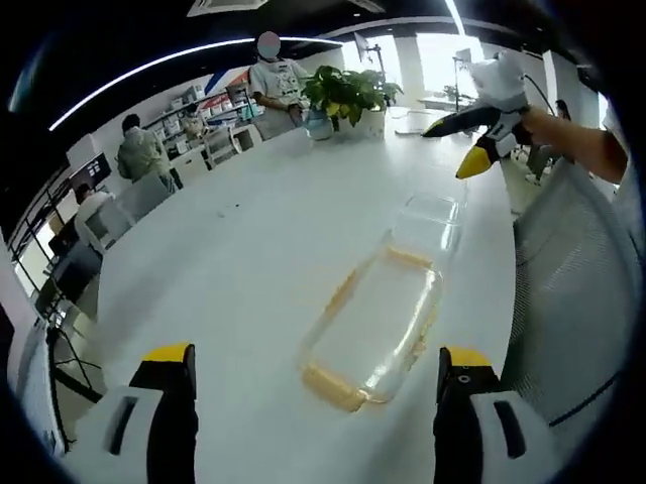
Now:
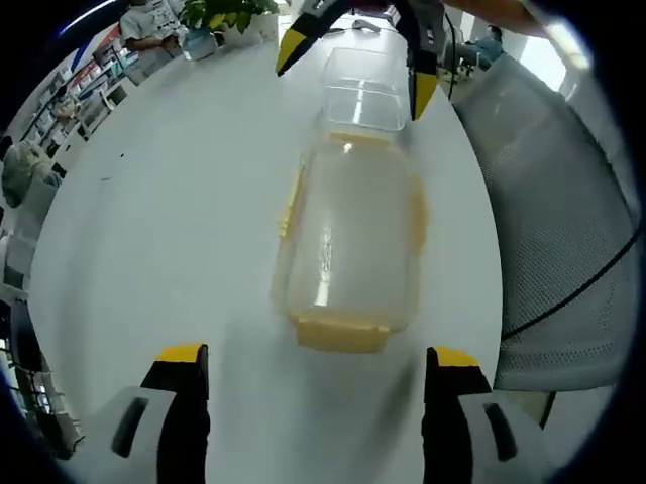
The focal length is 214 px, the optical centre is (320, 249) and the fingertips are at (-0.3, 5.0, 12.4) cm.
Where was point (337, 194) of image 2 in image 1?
[373, 297]
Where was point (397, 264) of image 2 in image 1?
[394, 357]
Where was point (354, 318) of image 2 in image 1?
[342, 378]
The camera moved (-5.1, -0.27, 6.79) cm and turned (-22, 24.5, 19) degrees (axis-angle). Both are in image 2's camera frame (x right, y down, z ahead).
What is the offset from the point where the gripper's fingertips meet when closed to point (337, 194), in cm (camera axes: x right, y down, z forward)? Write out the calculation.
Match in image 1: (373, 297)
Lens distortion: too large to triangulate
Estimated depth ≈ 18.5 cm
Right of the camera ≈ 1.6 cm
Down from the camera ≈ -4.9 cm
Offset = (right, down, depth) - fingertips = (1.6, -4.9, 18.5) - (-0.3, 5.0, 12.4) = (1.9, -9.9, 6.1) cm
Would the fingertips close on that exact spot? no
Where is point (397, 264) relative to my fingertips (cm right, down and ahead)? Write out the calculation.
Match in image 1: (394, 357)
Lens distortion: too large to triangulate
Estimated depth ≈ 16.1 cm
Right of the camera ≈ 6.1 cm
Down from the camera ≈ 1.2 cm
Offset = (right, down, depth) - fingertips = (6.1, 1.2, 16.1) - (-0.3, 5.0, 12.4) = (6.4, -3.8, 3.7) cm
Would the fingertips close on that exact spot? no
